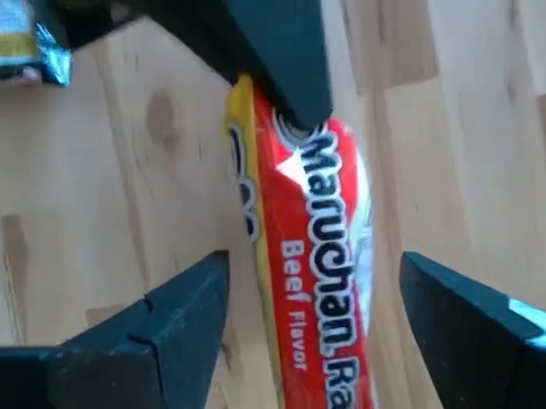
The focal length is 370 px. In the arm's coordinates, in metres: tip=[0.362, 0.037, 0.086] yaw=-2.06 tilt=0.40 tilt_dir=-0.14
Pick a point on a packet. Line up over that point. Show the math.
Packet: pixel (302, 172)
Going straight down, the gripper lands at: (317, 268)
Gap right in the picture ≈ -0.002 m
Gap up in the picture ≈ 0.026 m
Picture right, in the arm's axes = (cos(yaw), sin(yaw)) = (cos(-2.06), sin(-2.06)) = (-0.470, -0.883)
Picture up, in the arm's axes = (-sin(yaw), cos(yaw)) = (0.883, -0.470)
Move = gap right * picture right + gap up * picture up = -0.002 * (-0.470, -0.883) + 0.026 * (0.883, -0.470) = (0.024, -0.010) m
New position = tip + move = (0.362, 0.037) + (0.024, -0.010) = (0.386, 0.027) m
Length of the move = sqrt(0.024^2 + (-0.010)^2) = 0.026 m
Lined up to begin with (within 0.02 m)? 0.026 >= 0.02, so no
